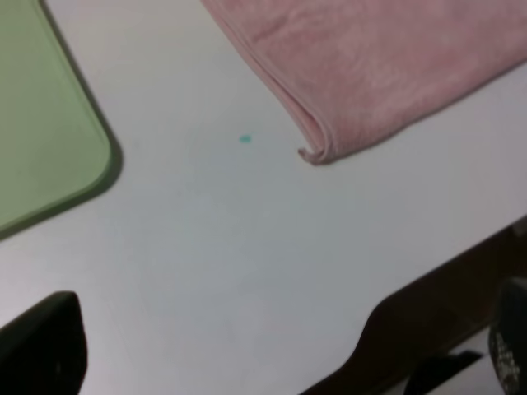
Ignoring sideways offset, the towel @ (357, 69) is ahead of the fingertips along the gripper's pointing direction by 32.8 cm.
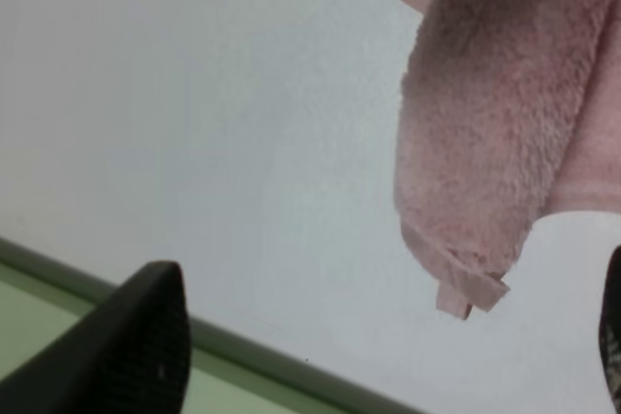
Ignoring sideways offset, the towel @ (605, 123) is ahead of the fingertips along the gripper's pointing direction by 3.8 cm.
